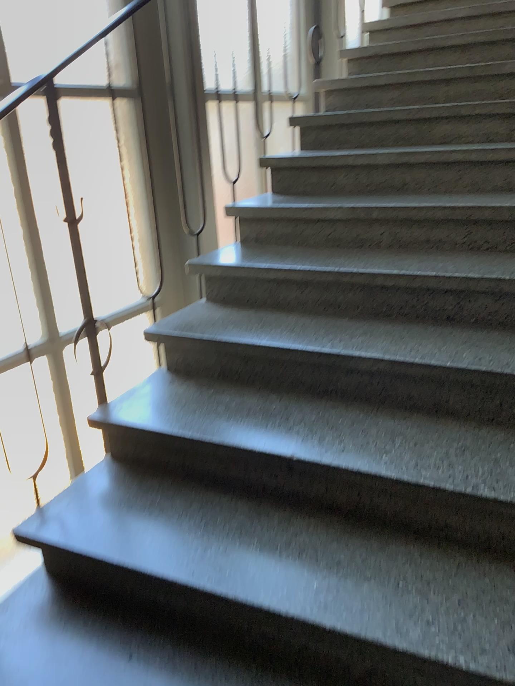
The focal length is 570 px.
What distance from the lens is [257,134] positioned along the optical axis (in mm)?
2541

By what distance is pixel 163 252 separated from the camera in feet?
8.48

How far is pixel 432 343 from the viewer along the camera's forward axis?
161cm

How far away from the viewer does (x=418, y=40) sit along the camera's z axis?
10.2 ft

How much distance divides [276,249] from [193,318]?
467mm

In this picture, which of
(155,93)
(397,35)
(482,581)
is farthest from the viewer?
(397,35)

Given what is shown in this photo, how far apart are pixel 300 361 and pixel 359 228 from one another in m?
0.67

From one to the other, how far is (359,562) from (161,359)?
98cm

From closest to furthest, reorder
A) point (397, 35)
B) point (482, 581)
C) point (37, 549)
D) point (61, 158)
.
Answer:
point (482, 581) < point (37, 549) < point (61, 158) < point (397, 35)

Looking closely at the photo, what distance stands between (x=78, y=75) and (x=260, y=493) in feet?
5.47

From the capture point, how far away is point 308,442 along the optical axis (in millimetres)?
1462

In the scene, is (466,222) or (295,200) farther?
(295,200)

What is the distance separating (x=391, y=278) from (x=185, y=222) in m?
1.13

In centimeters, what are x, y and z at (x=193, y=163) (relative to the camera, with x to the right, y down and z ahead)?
(-27, -74, 245)

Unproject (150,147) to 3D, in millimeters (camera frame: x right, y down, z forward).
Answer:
(-447, -792, 2400)

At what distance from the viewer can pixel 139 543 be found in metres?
1.37

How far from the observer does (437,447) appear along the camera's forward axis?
54.9 inches

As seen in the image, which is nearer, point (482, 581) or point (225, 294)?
point (482, 581)

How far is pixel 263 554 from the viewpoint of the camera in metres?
1.31

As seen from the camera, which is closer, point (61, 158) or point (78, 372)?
point (61, 158)

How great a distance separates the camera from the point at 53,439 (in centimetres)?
215

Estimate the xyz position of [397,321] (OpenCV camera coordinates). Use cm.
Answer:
(44, -4, 178)

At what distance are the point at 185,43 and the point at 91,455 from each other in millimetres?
1698
